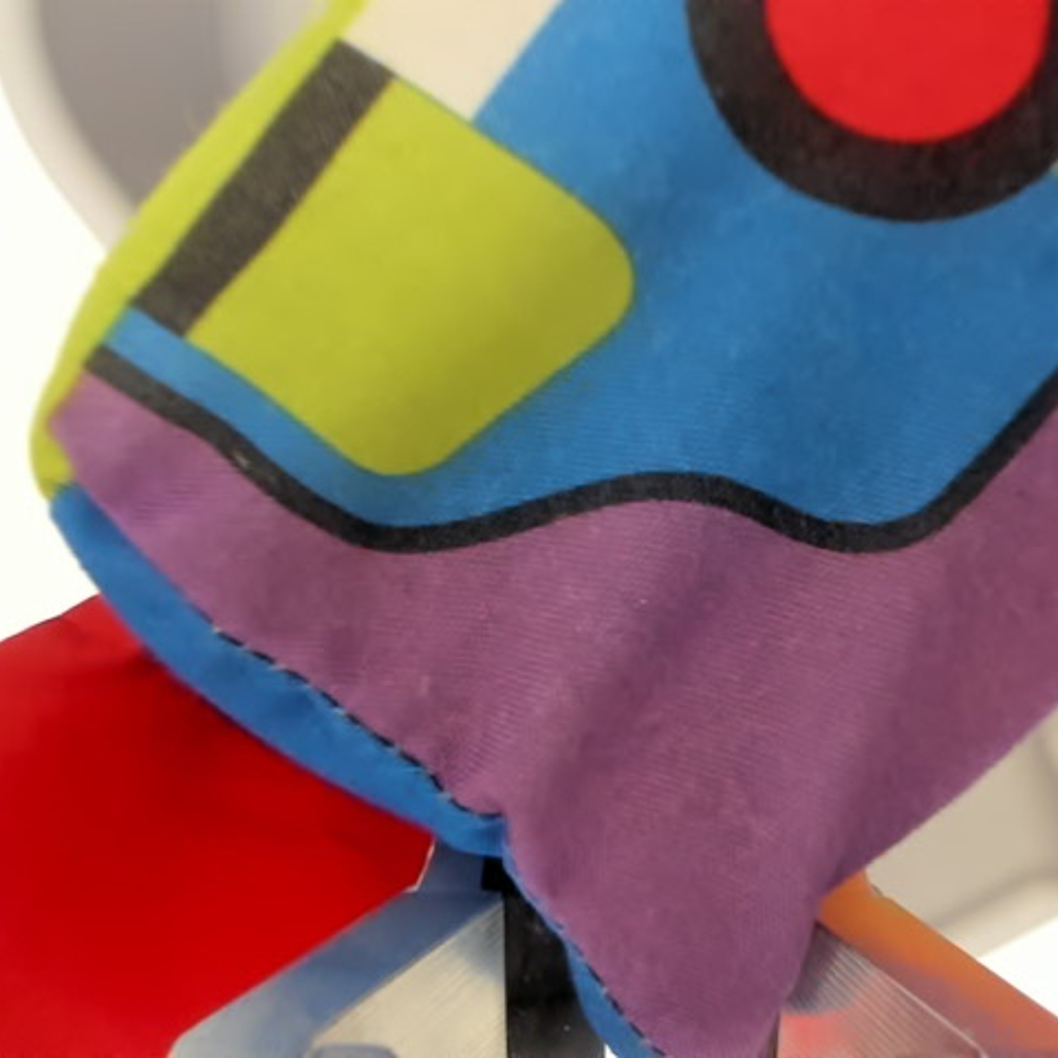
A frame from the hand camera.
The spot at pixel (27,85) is 9.5 centimetres above the work surface.
